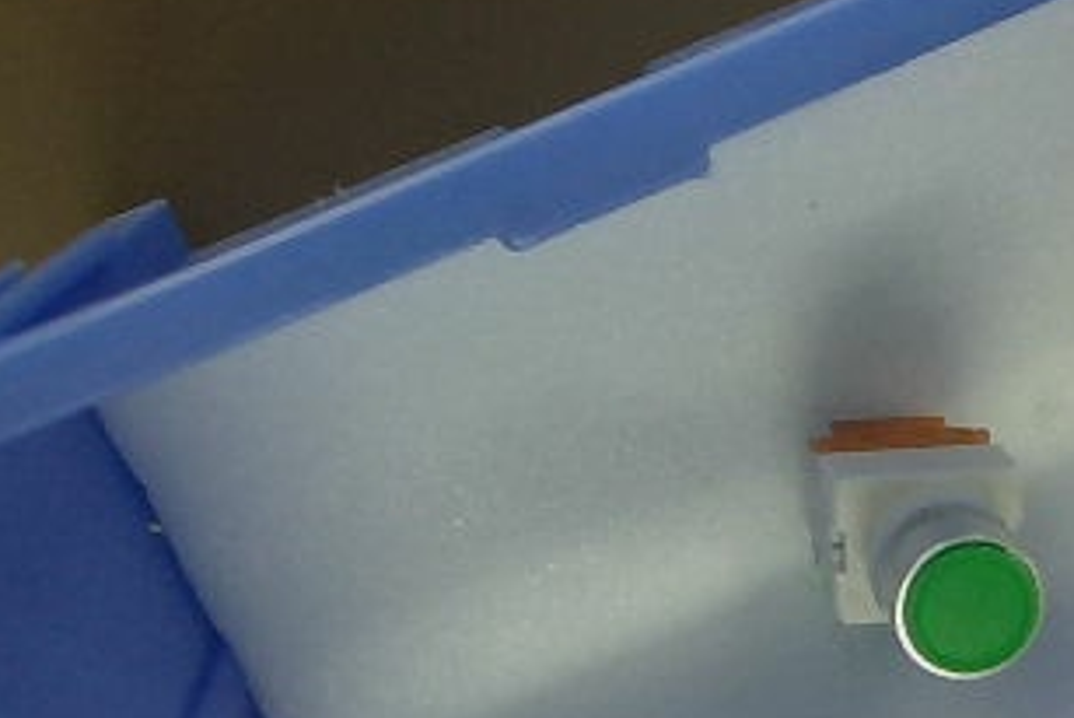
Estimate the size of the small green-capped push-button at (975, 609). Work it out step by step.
Physical span ≈ 3.0 cm
Endpoints: (900, 609), (1044, 609)
Apparent span = 1044 - 900 = 144 px
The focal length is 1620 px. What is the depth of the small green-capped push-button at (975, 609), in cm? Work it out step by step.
Distance from the camera = focal length * physical span / apparent span = 1620 * 3.0 / 144 = 33.8 cm
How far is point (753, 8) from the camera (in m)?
0.368
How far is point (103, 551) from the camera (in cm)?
31.2
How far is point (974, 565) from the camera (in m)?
0.331
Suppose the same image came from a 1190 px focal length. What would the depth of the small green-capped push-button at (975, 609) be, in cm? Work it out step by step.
Distance from the camera = focal length * physical span / apparent span = 1190 * 3.0 / 144 = 24.8 cm
